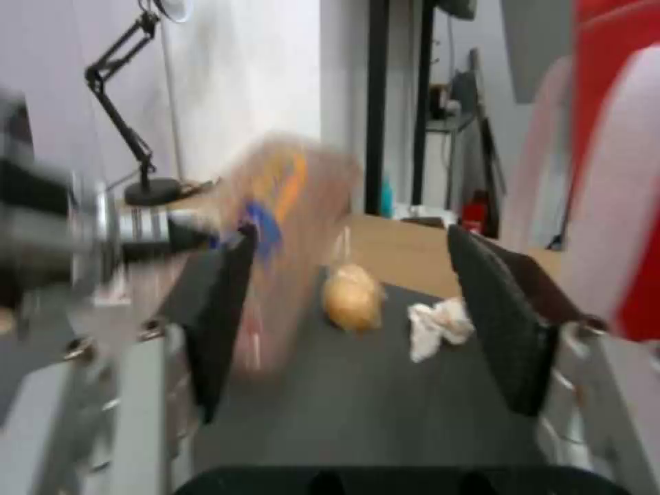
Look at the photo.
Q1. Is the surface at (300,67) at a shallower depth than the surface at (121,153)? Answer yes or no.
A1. Yes

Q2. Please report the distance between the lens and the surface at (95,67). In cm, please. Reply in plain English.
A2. Looking through the camera, the surface at (95,67) is about 86.4 cm away.

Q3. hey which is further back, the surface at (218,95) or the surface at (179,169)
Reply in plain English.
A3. Between the surface at (179,169) and the surface at (218,95), the one that lies farther from the camera is the surface at (179,169).

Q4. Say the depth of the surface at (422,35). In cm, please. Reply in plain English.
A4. The depth of the surface at (422,35) is 129.3 cm.

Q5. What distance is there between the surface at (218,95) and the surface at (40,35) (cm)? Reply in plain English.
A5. As the crow flies, the surface at (218,95) to the surface at (40,35) is 71.5 cm.

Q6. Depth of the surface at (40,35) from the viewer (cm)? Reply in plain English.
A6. The surface at (40,35) sits 111.5 cm from the camera.

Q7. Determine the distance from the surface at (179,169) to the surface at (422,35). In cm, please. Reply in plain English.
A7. A straight line from the surface at (179,169) to the surface at (422,35) would be 97.2 cm long.

